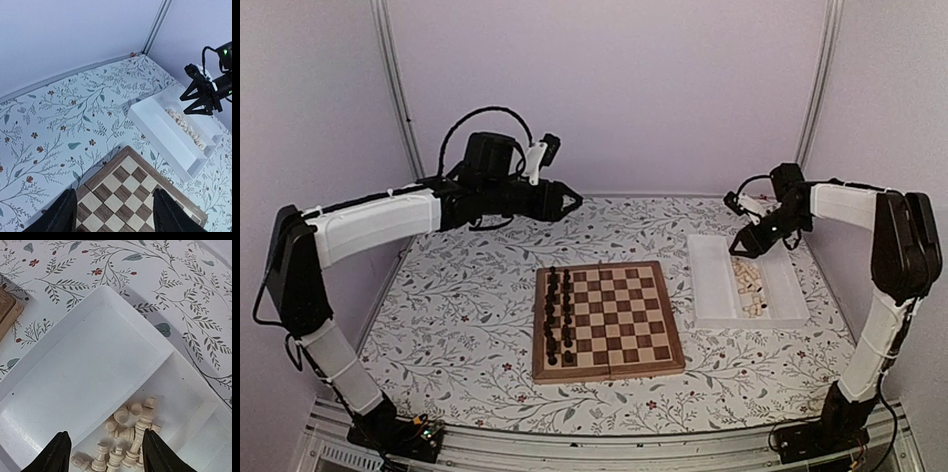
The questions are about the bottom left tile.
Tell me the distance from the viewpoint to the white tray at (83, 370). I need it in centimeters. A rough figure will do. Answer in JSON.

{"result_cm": 18}

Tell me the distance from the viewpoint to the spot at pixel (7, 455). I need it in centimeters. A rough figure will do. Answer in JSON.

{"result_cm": 16}

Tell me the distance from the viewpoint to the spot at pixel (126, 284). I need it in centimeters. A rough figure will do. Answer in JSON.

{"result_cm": 21}

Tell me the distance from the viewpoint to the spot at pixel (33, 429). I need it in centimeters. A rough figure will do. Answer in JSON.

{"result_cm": 17}

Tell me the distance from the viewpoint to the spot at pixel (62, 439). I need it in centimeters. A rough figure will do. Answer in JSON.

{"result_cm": 8}

